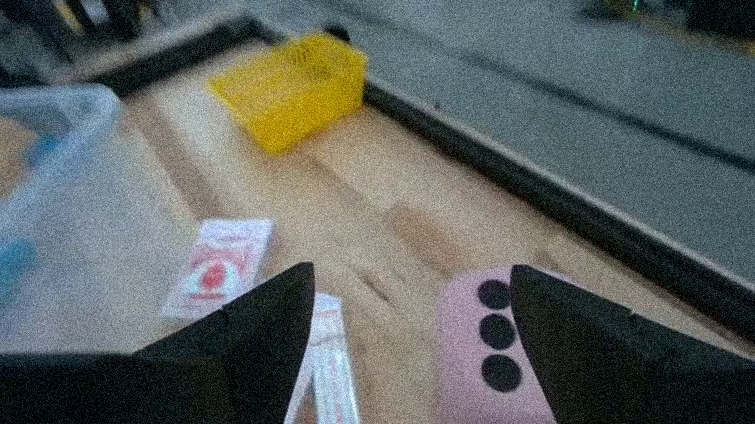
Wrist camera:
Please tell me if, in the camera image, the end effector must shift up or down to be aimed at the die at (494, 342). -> Camera frame says down.
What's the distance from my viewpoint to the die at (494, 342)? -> I'd estimate 7.0 inches.
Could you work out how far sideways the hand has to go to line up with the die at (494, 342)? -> Looks like 1.7 inches right.
